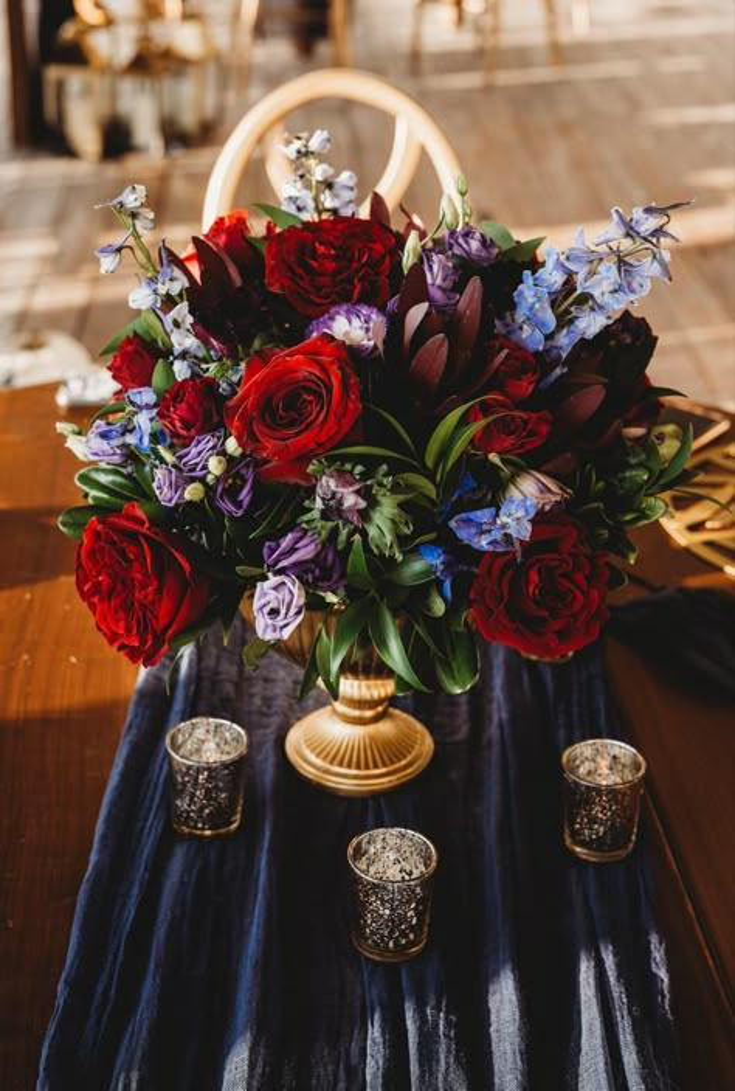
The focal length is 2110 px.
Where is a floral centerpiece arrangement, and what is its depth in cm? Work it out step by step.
Position in the image: (371, 433)
Edges: (78, 475), (673, 391)
Apparent size = sqrt((673 - 78)^2 + (475 - 391)^2) = 601 px
Actual size ≈ 40.6 cm
Depth = focal length * actual size / apparent size = 2110 * 40.6 / 601 = 142.5 cm
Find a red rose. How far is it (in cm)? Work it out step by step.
Position in the image: (138, 584)
Edges: (107, 516), (166, 647)
Apparent size = sqrt((166 - 107)^2 + (647 - 516)^2) = 144 px
Actual size ≈ 9.5 cm
Depth = focal length * actual size / apparent size = 2110 * 9.5 / 144 = 139.2 cm
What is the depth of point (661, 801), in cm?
158.3
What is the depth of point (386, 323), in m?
1.437
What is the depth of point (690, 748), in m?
1.646
